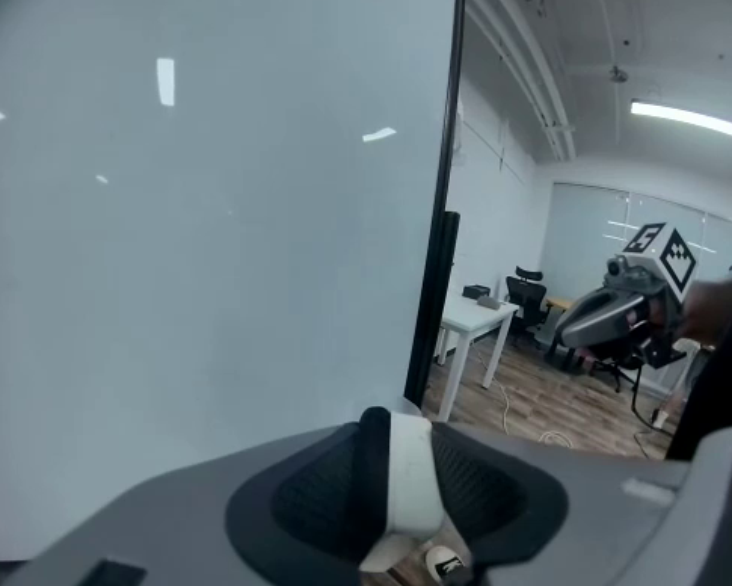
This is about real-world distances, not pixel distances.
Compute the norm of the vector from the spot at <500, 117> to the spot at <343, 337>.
279.2 cm
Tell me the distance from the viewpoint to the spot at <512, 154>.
206.3 cm
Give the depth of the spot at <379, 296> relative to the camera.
22.6 cm
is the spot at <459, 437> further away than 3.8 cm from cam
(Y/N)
Y
